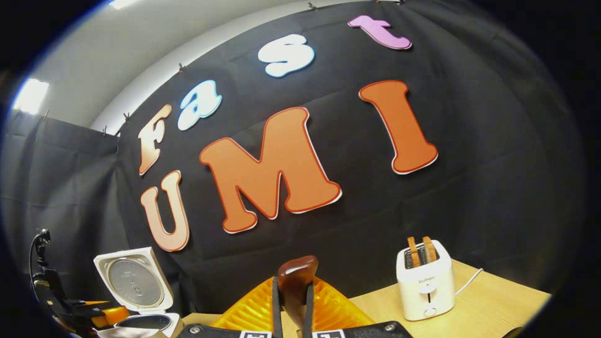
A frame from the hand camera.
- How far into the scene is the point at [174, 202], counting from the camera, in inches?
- About 24.1 in.
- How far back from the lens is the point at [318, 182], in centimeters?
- It's about 54.2 cm away.
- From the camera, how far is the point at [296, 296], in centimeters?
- I'd say 10.4 cm.
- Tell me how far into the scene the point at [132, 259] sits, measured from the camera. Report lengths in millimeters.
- 376 mm from the camera.
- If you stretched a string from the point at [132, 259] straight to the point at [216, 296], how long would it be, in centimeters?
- Straight line: 35.4 cm.
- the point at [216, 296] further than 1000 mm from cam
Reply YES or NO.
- NO
